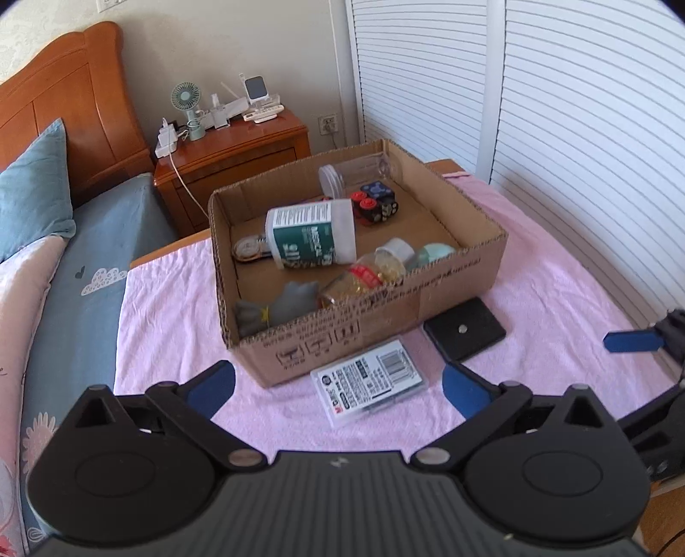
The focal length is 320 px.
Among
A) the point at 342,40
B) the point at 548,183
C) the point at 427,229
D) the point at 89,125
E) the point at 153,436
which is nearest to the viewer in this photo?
the point at 153,436

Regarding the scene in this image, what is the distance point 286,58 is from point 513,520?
135.2 centimetres

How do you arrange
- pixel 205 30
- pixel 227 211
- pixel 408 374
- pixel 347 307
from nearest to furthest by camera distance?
pixel 347 307 < pixel 408 374 < pixel 227 211 < pixel 205 30

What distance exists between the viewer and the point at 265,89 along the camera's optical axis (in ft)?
2.85

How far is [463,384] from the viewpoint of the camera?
0.11 metres

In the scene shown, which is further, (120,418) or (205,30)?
(205,30)

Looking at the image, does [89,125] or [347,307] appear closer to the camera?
[347,307]

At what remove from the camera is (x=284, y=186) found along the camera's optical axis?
1.333ft

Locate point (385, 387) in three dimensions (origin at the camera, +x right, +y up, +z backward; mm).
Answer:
(39, -81, -248)

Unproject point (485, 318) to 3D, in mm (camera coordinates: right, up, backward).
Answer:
(140, -30, -279)

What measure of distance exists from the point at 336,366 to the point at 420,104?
2.870ft

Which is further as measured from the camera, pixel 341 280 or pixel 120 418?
pixel 341 280

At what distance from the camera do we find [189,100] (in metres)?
0.83

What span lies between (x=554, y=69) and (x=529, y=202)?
291mm

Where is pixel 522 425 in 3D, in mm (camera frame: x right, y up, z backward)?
(57, -42, -79)

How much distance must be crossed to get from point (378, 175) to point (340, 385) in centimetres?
29.7

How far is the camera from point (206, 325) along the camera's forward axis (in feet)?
1.07

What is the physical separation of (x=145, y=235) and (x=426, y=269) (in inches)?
27.73

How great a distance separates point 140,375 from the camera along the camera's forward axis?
291mm

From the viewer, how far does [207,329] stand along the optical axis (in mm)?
323

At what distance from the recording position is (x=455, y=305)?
0.29m

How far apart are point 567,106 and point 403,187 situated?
0.35 meters

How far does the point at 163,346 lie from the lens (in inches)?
12.32
